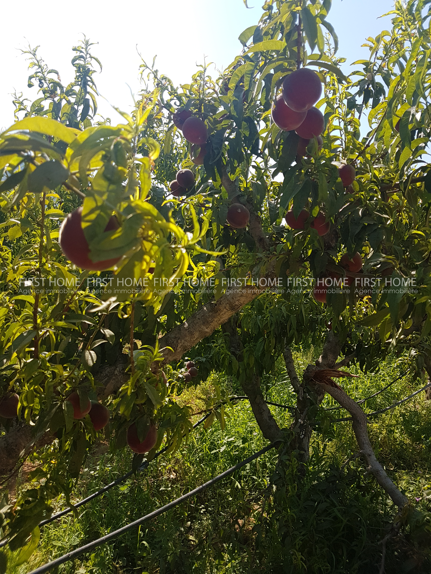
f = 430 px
### Give the range difference of the spot at <43, 279> relative to the ripe peach at <80, 244>.
Approximately 25.0 centimeters

### Range to the green leaf at <310, 27>?
Approximately 80.9 centimeters

### how far the ripe peach at <80, 244> from the green leaf at <310, 27>
Approximately 60.7 centimeters

